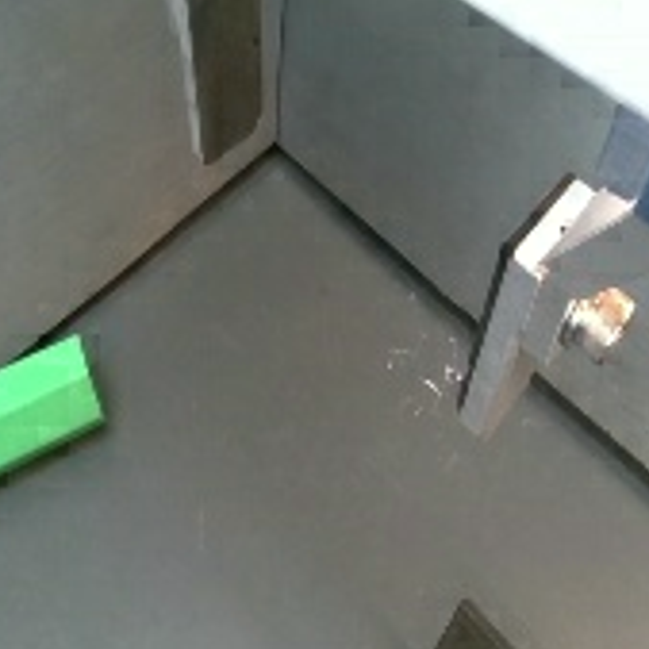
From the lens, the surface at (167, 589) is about 11.2 inches away.
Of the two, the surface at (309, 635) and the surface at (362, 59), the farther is the surface at (362, 59).
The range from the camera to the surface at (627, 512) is 12.2 inches.
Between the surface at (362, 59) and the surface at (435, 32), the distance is 1.9 inches.
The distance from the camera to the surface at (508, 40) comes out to 14.0 inches.
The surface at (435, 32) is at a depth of 14.8 inches.
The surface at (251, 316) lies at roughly 14.4 inches from the camera.
